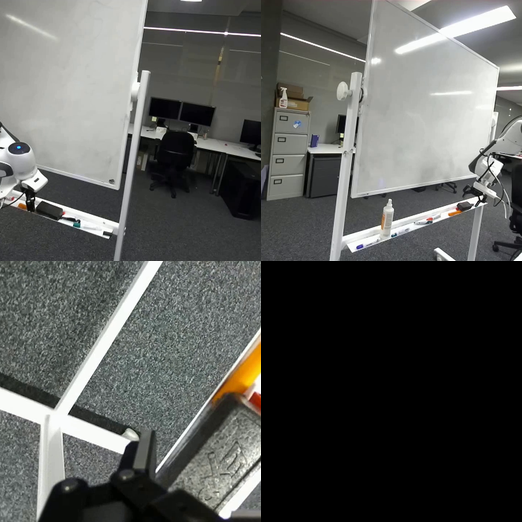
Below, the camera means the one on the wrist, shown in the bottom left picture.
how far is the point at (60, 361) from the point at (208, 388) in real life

21.4 inches

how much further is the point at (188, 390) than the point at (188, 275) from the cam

7.0 inches

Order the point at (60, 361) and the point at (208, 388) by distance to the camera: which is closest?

The point at (60, 361)

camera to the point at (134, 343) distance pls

40.9 inches

